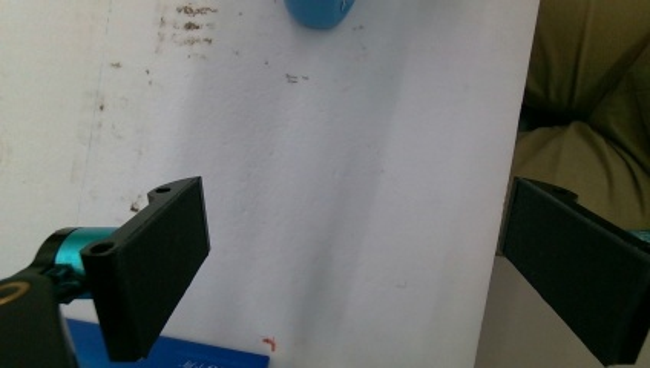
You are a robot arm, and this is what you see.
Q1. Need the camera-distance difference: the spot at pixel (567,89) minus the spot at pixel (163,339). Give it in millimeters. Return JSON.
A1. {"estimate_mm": 159}

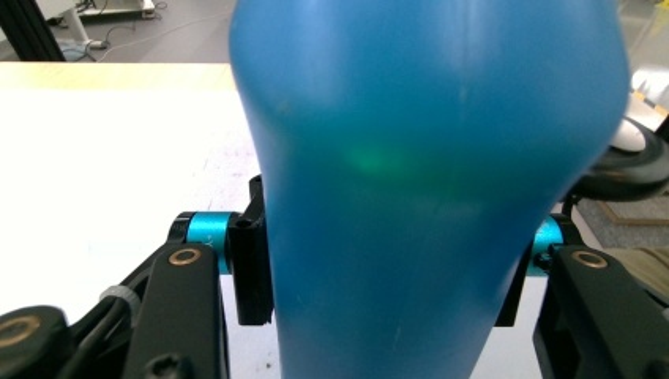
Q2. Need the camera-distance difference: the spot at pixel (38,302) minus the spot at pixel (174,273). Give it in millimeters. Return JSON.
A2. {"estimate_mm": 118}

